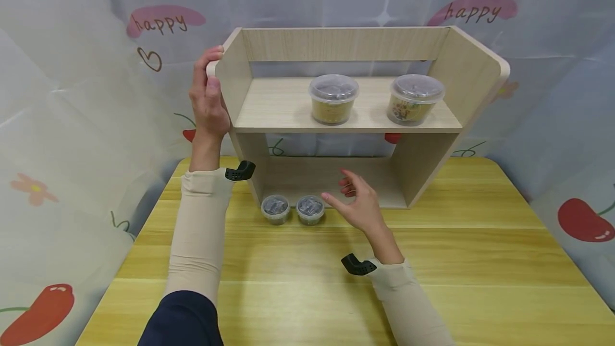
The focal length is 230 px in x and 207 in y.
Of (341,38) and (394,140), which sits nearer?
(341,38)

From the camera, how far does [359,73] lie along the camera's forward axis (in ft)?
1.66

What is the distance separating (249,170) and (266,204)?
174mm

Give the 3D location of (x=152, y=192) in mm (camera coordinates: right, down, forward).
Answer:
(-438, 64, 658)

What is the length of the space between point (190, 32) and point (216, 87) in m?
0.38

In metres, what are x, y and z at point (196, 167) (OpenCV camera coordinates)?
(-0.170, -0.009, 0.356)

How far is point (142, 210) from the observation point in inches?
24.99

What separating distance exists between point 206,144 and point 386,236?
0.34 metres

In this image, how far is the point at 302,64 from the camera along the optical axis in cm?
48.6

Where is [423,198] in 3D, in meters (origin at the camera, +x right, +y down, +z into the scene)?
(0.318, 0.077, 0.619)

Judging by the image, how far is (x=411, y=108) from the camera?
351 mm

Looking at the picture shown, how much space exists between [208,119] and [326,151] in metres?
0.45

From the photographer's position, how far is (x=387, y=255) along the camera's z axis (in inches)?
15.16

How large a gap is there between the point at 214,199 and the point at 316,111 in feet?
0.74

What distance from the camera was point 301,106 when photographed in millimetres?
430

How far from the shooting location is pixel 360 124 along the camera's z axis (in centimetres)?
39.1

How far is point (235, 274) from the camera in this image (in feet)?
1.65

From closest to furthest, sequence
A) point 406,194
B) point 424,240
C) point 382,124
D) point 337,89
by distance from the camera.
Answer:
point 337,89 → point 382,124 → point 424,240 → point 406,194

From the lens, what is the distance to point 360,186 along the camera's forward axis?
1.376 feet

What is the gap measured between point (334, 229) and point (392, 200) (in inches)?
7.28

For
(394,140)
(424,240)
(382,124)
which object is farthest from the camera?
(394,140)

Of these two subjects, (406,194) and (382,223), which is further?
(406,194)

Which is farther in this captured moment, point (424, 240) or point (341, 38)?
point (424, 240)
